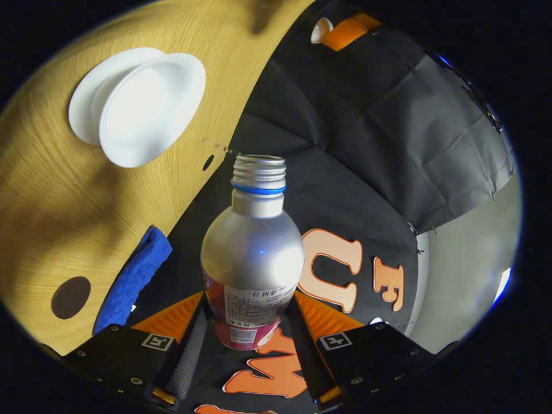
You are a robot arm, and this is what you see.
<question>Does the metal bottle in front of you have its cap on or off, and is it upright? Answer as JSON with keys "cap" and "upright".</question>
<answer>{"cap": "off", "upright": true}</answer>
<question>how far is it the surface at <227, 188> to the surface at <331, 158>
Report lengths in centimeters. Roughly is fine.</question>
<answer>49 cm.</answer>
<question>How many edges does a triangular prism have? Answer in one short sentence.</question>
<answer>A triangular prism has nine edges.</answer>
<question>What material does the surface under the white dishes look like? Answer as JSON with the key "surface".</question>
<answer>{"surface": "wood"}</answer>
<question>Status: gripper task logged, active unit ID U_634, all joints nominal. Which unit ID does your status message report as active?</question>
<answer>The active unit ID is U_634.</answer>
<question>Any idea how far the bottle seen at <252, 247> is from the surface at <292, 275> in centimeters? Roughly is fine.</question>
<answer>3 cm.</answer>
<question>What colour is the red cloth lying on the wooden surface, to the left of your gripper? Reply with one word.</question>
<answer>Blue</answer>
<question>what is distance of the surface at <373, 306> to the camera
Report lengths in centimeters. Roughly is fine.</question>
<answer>57 cm.</answer>
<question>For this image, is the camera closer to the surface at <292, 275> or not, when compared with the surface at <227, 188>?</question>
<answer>Yes.</answer>
